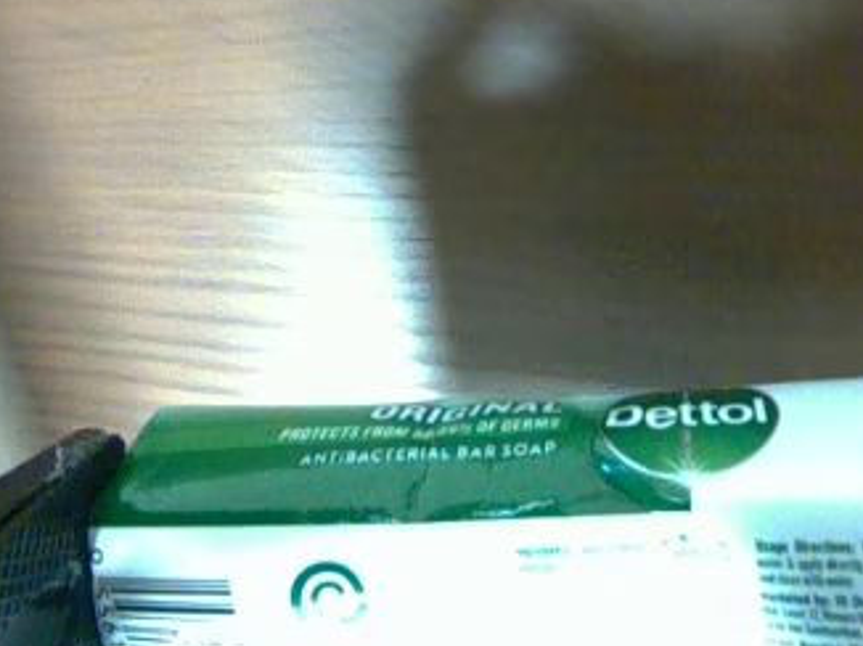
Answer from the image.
Operator: Quick one: depth of the green packet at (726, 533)?
[A] 3.8 cm
[B] 2.0 cm
[C] 7.1 cm
[D] 1.1 cm
Robot: C
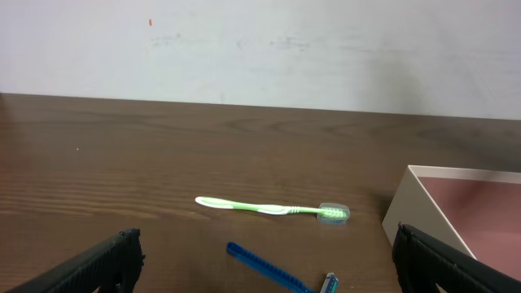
Operator: Quick one: depth of the toothbrush at (331, 212)?
[A] 67.8 cm
[B] 31.5 cm
[C] 146.1 cm
Robot: B
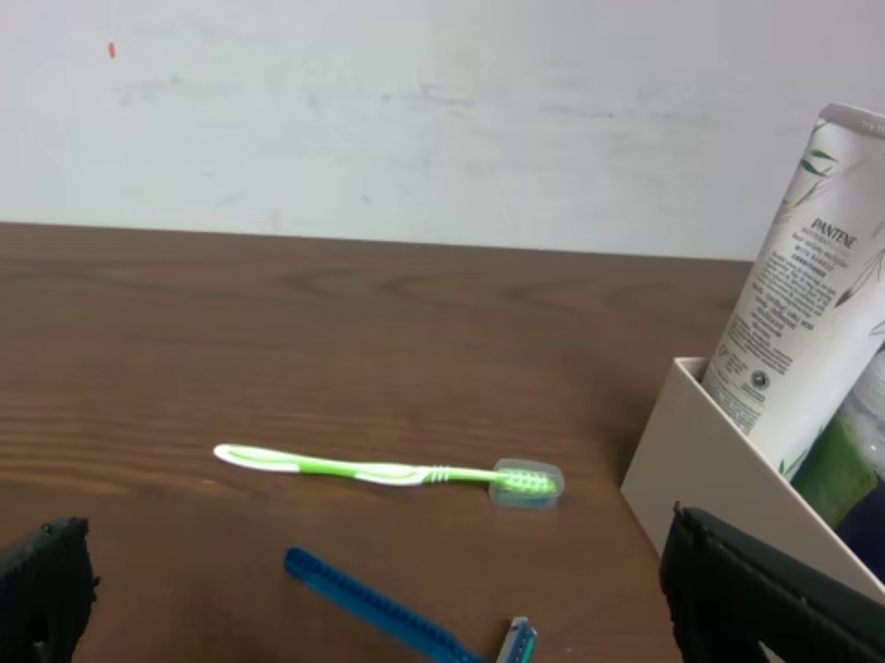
Operator: Quick one: depth of the tube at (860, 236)?
[A] 10.8 cm
[B] 42.4 cm
[C] 21.4 cm
[D] 83.9 cm
Robot: C
